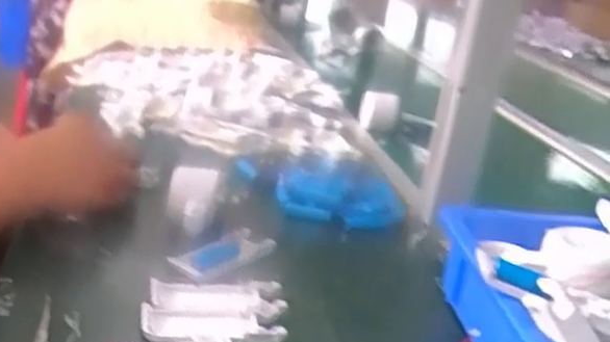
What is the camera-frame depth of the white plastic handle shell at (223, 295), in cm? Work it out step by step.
Opposite edges: (149, 285), (280, 290)
True size parallel to the image plane ≈ 10.6 cm
Apparent size = √((280 − 149)² + (290 − 285)²) = 131 px
Focal length ≈ 730 px
Depth = focal length × true size / apparent size = 730 × 10.6 / 131 = 59.1 cm
